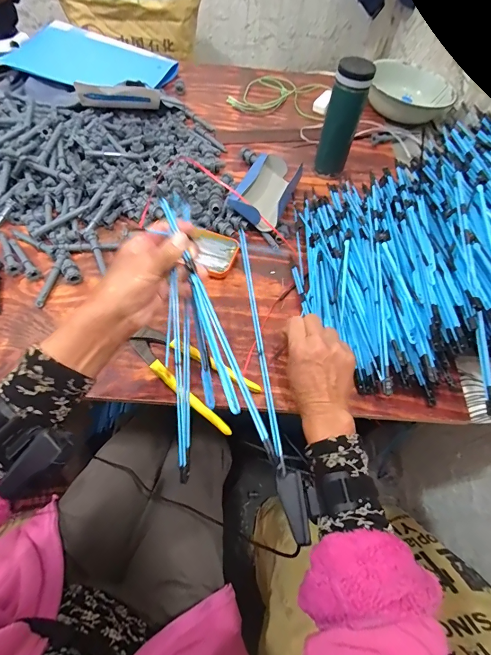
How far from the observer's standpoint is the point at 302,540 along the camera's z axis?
349 mm

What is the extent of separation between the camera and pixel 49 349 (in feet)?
1.071

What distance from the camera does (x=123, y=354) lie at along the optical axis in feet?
1.525

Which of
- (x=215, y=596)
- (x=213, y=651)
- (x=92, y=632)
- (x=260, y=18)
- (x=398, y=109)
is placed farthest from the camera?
(x=260, y=18)

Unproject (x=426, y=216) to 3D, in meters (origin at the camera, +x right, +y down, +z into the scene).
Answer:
(0.272, -0.167, 0.520)

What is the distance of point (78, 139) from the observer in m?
0.637

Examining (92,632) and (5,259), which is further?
(5,259)

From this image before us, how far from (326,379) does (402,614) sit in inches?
8.35

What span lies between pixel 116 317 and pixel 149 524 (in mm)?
421

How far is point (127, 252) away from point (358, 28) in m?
2.064

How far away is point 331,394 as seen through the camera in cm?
40.3

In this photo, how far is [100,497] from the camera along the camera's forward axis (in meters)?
0.562

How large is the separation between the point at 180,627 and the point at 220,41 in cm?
219.8

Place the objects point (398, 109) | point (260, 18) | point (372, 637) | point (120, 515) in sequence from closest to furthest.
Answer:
point (372, 637), point (120, 515), point (398, 109), point (260, 18)

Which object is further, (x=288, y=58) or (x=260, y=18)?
(x=288, y=58)

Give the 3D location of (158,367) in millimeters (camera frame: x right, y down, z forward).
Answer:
(-113, 51, 450)

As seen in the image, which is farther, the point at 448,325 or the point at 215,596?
the point at 215,596

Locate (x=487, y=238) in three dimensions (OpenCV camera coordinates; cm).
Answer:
(32.0, -11.7, 45.8)

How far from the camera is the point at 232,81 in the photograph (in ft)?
2.957

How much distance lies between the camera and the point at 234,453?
1.139 meters

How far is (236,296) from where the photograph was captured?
0.535 metres

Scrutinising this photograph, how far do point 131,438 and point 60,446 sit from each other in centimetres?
37.8

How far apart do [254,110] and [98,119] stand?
359 millimetres
